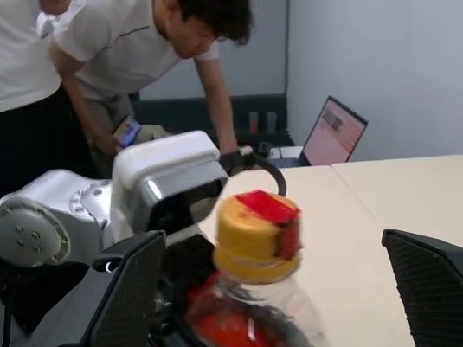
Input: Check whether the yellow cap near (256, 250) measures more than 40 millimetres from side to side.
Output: no
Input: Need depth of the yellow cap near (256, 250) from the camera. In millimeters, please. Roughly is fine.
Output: It's roughly 113 millimetres from the lens.
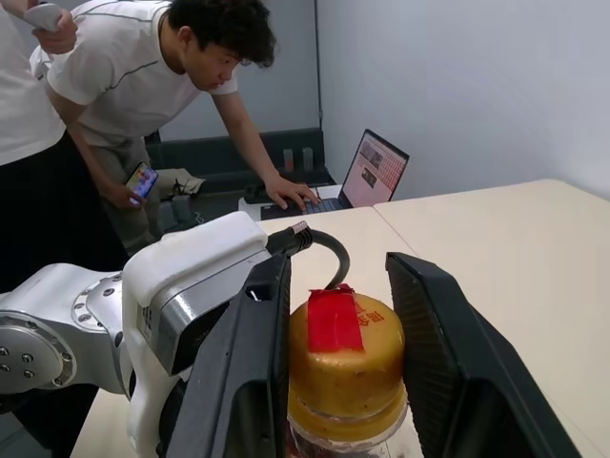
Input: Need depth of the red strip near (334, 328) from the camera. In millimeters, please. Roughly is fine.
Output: It's roughly 83 millimetres from the lens.
